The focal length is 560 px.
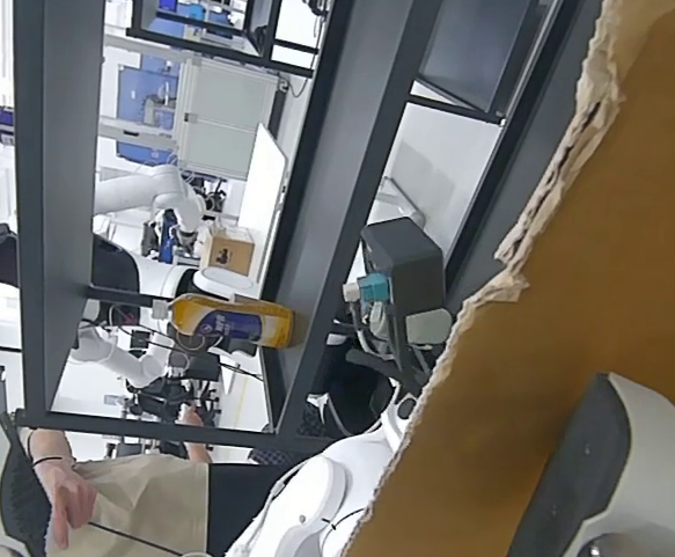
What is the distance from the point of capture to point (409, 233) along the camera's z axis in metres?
0.316

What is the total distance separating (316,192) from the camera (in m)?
0.789

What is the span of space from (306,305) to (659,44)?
2.147 ft

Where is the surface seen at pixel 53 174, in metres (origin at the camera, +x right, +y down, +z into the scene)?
(-0.293, -0.102, 0.582)

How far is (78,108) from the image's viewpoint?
2.177 ft

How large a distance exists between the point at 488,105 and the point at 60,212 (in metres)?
1.317

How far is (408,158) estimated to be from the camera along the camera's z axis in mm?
2223

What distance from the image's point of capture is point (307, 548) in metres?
0.349

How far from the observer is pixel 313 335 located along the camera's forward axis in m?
0.695

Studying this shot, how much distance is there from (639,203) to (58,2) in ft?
1.886

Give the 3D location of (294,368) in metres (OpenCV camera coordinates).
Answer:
(-0.057, 0.130, 0.736)

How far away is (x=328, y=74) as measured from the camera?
2.634ft

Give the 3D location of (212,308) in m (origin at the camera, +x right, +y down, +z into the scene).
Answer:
(-0.180, 0.054, 0.805)

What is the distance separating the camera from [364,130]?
611 millimetres

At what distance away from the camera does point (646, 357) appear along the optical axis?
122 mm

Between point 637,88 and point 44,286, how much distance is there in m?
0.615
